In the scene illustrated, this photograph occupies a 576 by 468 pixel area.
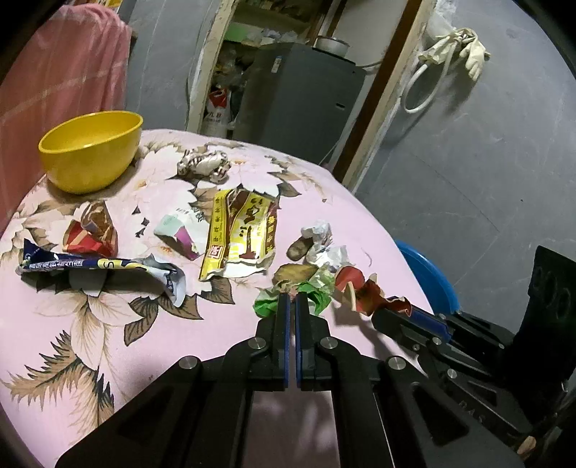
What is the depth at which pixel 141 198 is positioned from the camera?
0.602 ft

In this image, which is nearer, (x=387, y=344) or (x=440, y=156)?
(x=387, y=344)

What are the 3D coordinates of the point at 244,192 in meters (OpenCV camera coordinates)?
(-0.030, -0.035, 0.147)

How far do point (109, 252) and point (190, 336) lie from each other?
0.284 ft

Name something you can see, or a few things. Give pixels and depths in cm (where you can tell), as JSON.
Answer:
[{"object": "crumpled green wrapper", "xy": [317, 288], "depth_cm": 14.0}, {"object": "red wrapper", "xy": [94, 234]}, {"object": "blue wrapper", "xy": [90, 266]}, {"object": "pink flowered table", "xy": [90, 324]}, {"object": "yellow bowl", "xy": [90, 151]}, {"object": "crumpled ball", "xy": [203, 164], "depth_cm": 21.1}]

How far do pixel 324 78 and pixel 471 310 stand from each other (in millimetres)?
1217

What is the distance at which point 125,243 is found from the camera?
0.14 m

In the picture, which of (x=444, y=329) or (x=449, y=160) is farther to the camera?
(x=449, y=160)

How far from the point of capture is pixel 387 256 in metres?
0.23

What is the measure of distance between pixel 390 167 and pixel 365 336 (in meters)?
0.95

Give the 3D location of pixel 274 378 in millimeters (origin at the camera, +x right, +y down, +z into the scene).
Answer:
(-5, 44, 62)

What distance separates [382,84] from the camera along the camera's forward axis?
2.300 feet

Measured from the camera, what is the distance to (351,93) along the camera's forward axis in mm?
998

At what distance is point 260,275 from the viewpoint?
0.17 metres

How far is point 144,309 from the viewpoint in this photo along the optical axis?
109mm

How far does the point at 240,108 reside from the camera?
4.134ft

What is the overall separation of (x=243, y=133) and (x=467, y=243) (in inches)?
50.73

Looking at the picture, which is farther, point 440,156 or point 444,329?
point 440,156
